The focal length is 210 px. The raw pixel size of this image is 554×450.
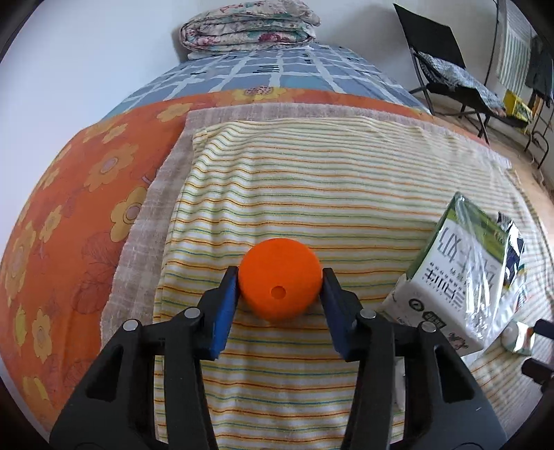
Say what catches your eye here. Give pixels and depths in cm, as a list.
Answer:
- orange ball (279, 279): 10.5 cm

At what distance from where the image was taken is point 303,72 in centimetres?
51.9

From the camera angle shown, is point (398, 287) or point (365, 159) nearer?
point (398, 287)

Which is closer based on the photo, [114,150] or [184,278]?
[184,278]

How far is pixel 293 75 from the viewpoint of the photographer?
1.620 feet

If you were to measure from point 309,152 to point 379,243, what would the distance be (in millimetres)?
110

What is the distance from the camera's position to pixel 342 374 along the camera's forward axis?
0.092 m

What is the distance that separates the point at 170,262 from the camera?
128 mm

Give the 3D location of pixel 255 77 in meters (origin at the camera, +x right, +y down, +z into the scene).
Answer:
(-0.061, -0.386, 0.491)

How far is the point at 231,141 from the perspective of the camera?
0.692 ft

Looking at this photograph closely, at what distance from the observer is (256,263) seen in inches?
4.31

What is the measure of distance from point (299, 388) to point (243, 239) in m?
0.103

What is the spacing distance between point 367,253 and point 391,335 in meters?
0.082

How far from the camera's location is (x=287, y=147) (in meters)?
0.206

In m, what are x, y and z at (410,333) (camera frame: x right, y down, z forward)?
(0.053, 0.046, 0.064)

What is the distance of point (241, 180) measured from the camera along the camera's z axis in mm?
178

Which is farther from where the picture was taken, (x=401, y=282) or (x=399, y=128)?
(x=399, y=128)

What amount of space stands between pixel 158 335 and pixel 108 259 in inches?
5.43
